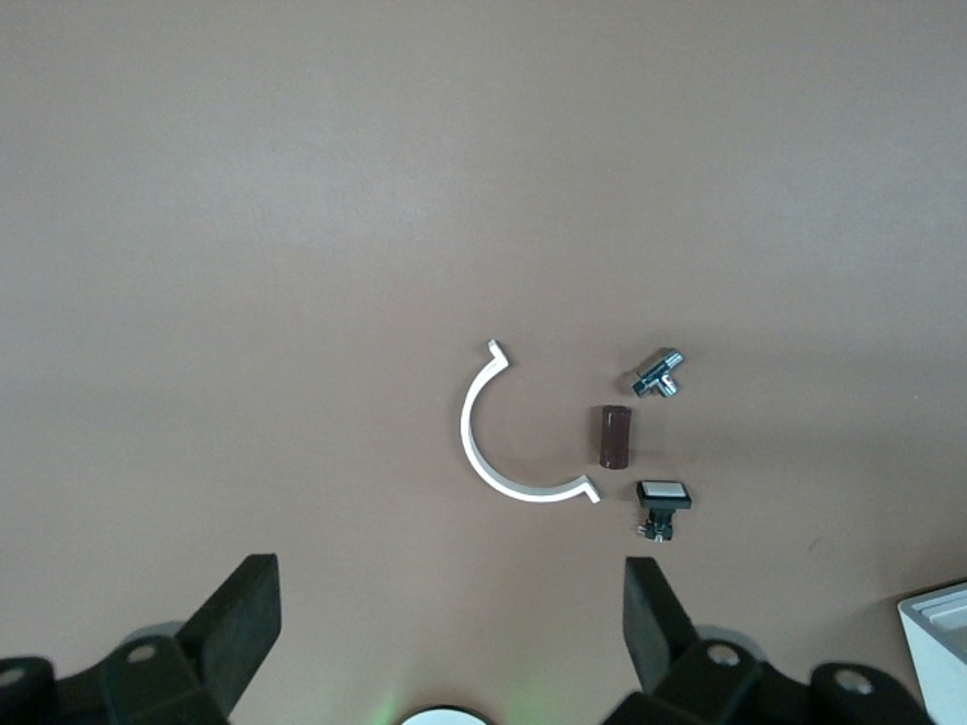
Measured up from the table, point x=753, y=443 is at 0 millimeters.
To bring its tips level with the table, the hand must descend 451 millimeters.
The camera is 600 millimeters above the table.
